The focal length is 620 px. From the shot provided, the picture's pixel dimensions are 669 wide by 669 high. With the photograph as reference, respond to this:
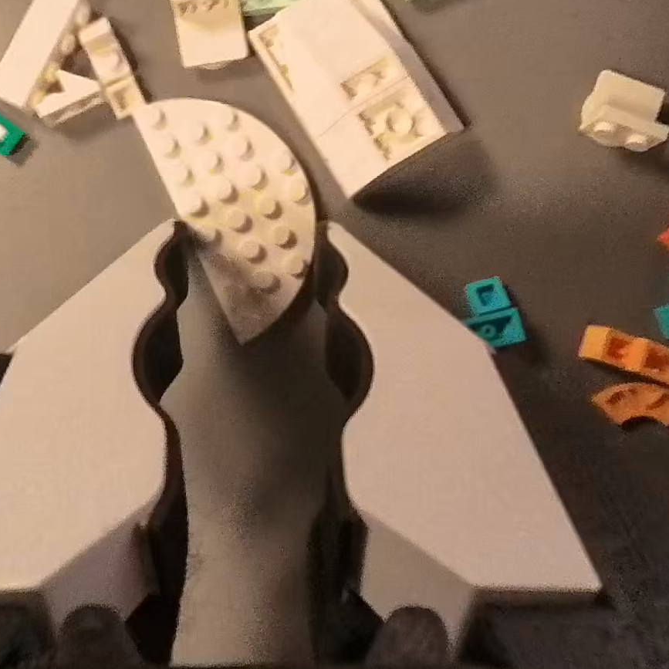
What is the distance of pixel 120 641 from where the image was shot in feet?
0.192

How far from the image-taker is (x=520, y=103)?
16.0cm

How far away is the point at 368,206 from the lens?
156mm

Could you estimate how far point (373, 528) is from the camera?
72 mm

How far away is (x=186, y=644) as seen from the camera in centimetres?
15.2

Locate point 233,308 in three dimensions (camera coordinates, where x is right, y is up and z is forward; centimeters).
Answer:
(-2.6, 0.8, 14.9)

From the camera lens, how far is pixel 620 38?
0.534 ft

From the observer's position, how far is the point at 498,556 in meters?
0.071

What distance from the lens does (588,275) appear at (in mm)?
162

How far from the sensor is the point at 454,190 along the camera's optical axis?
15.8 cm
